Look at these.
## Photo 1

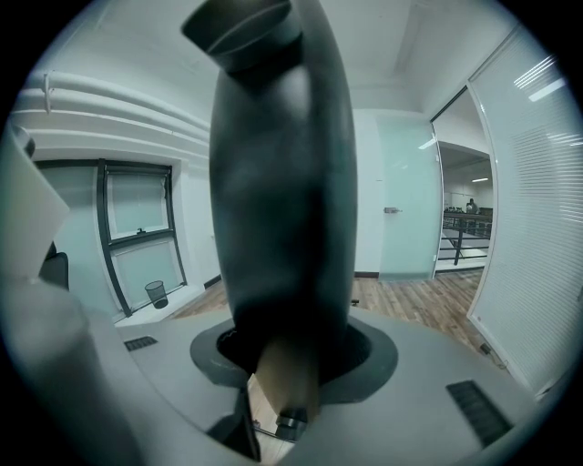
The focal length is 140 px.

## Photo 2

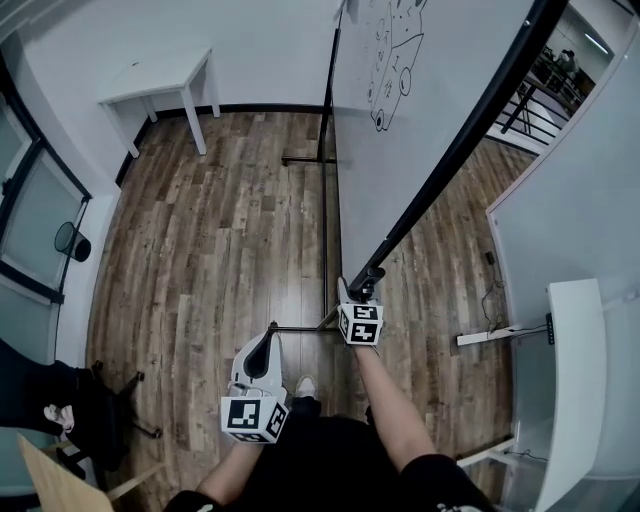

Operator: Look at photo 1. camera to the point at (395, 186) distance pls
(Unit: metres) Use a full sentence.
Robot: The depth at the point at (395, 186) is 1.5 m.
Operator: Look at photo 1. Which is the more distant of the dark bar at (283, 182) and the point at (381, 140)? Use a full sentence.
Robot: Of the dark bar at (283, 182) and the point at (381, 140), the one sitting further away is the point at (381, 140).
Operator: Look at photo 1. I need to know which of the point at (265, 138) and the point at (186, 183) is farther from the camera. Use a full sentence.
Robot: Between the point at (265, 138) and the point at (186, 183), the one lying at greater depth is the point at (186, 183).
